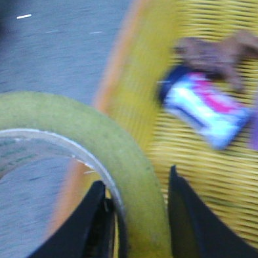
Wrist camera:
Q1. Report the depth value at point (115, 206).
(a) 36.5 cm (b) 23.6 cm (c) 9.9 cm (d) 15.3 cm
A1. c

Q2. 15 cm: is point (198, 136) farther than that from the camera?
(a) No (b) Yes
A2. b

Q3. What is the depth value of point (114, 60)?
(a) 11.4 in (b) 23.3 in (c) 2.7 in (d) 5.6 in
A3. a

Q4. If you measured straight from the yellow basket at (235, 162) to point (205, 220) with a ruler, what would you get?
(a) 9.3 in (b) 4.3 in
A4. a

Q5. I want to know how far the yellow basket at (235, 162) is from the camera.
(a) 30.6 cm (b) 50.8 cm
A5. a

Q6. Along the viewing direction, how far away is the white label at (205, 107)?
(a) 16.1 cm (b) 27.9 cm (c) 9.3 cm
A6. b

